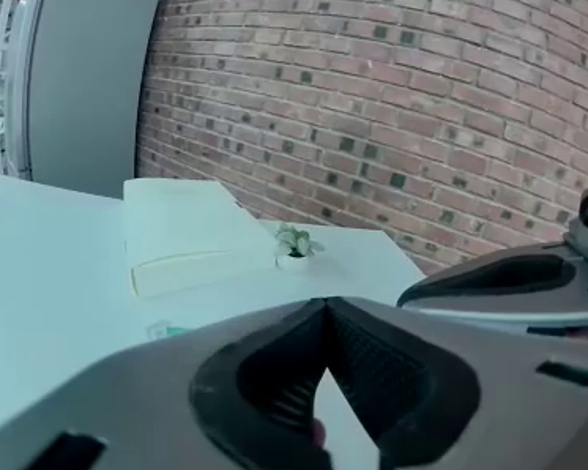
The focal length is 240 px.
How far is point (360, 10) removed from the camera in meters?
0.48

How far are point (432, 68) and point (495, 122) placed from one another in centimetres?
23.5

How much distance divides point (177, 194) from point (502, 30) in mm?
951

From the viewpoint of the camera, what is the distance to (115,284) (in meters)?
0.34

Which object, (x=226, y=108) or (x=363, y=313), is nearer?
(x=363, y=313)

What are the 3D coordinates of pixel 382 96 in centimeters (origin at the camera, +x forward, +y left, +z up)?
(57.4, -25.1, 38.9)

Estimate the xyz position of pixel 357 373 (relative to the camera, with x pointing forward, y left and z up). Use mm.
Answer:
(91, -24, -57)

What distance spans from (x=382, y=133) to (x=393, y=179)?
142 mm

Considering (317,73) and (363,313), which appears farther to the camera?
(317,73)

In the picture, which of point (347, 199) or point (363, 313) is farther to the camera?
point (347, 199)

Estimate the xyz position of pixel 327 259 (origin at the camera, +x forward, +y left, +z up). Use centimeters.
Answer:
(53.7, -7.3, -5.6)

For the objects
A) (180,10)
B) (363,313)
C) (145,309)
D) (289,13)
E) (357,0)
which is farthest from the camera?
(180,10)

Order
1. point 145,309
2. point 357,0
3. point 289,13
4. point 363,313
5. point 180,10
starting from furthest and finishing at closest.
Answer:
point 180,10 → point 289,13 → point 357,0 → point 145,309 → point 363,313

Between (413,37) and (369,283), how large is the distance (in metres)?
0.66

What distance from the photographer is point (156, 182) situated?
540mm

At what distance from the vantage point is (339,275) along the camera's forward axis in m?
0.50

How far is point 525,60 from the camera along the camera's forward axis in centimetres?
35.4

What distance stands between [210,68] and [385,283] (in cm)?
95.7

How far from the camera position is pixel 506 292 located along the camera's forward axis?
85mm

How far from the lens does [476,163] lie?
0.54 metres

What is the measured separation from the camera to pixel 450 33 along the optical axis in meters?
0.42

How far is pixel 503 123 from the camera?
1.503ft

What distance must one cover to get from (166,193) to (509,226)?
36.81 inches
